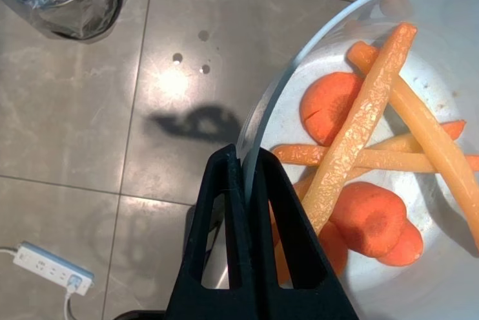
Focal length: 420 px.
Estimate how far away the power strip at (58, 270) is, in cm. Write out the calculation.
Real span ~ 20.8 cm
Edges: (17, 250), (90, 286)
Apparent span = sqrt((90 - 17)**2 + (286 - 250)**2) = 81 px
Depth = focal length * real span / apparent span = 420 * 20.8 / 81 = 107.9 cm
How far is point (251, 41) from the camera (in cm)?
106.2
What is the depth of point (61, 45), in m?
1.030
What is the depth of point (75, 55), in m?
1.036
